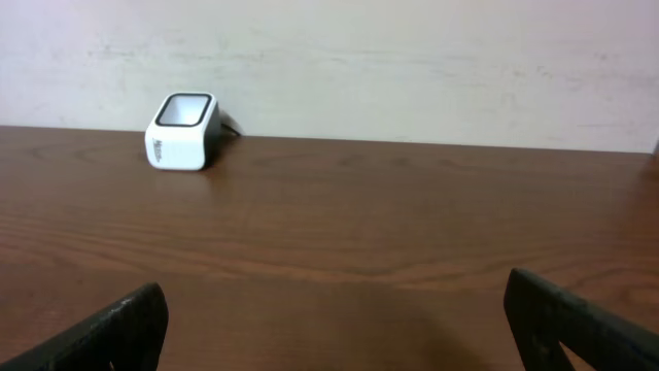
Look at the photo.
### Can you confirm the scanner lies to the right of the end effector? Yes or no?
no

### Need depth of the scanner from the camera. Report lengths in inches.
18.7

